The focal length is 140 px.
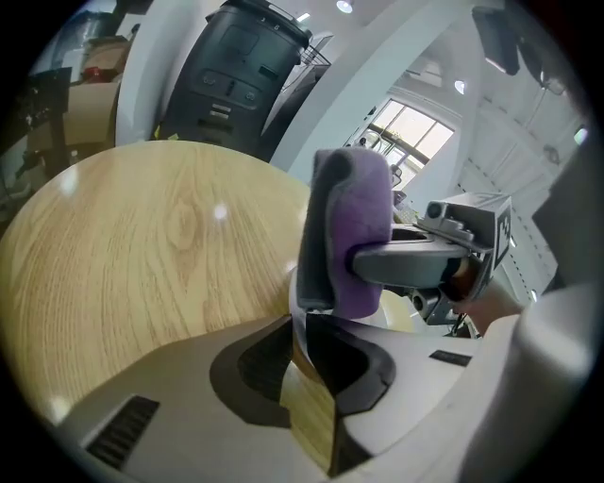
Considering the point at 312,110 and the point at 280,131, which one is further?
the point at 280,131

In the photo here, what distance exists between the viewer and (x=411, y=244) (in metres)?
0.093

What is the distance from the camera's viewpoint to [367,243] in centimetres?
10.0

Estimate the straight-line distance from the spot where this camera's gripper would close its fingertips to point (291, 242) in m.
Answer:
0.083

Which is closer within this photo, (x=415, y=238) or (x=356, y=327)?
(x=356, y=327)

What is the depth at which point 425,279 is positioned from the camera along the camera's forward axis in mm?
82

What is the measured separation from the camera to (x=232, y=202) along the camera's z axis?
0.158 metres

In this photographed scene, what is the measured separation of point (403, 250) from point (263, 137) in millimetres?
1232

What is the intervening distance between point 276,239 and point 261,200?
7.2 centimetres

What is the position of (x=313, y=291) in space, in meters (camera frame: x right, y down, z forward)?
(0.008, 0.039, 0.104)

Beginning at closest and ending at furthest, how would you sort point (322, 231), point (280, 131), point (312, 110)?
point (322, 231) < point (312, 110) < point (280, 131)

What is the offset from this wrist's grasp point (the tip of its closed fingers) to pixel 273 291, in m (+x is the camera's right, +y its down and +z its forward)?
(-0.033, -0.010, 0.006)

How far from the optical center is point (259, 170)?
0.846 ft

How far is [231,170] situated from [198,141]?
0.724 metres

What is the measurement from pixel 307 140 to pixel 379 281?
66.4 centimetres

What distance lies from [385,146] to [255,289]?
22.227 feet

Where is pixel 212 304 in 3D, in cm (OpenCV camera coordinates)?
(-6.1, 4.3, 8.1)

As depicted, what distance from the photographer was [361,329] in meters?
0.068

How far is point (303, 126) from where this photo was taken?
566mm

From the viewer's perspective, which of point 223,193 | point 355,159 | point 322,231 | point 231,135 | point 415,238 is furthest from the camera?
point 231,135

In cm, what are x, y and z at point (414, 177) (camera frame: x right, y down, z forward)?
(371.3, -209.9, 377.4)

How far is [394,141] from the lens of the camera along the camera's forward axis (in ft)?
14.160

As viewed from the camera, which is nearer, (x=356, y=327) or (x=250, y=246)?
(x=356, y=327)

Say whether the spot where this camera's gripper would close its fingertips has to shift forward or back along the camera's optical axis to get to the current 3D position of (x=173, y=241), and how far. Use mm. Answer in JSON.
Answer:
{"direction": "back", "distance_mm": 21}

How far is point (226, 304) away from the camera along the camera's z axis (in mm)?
87

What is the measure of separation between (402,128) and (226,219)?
691.8 cm

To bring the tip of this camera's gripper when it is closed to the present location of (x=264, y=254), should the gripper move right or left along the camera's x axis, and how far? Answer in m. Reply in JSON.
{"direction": "left", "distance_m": 0.046}
